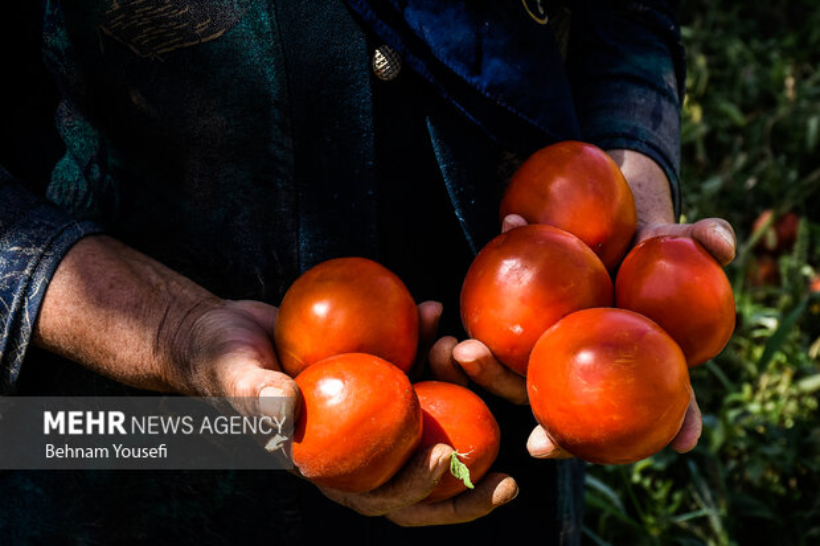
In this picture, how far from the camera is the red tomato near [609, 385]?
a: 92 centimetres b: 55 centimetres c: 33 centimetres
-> b
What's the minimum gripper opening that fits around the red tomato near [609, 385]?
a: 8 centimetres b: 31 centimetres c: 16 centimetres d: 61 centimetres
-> a
